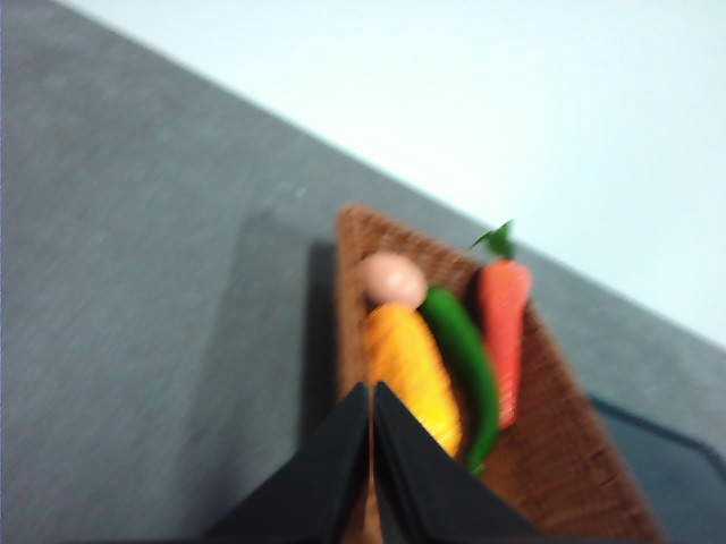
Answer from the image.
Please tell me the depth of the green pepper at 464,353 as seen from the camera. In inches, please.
15.3 in
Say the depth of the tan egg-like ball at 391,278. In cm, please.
40.2 cm
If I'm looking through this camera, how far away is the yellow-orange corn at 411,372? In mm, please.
291 mm
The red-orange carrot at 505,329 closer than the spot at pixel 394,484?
No
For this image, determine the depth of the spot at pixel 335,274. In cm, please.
45.9 cm
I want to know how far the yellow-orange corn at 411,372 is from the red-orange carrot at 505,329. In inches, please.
5.9 in
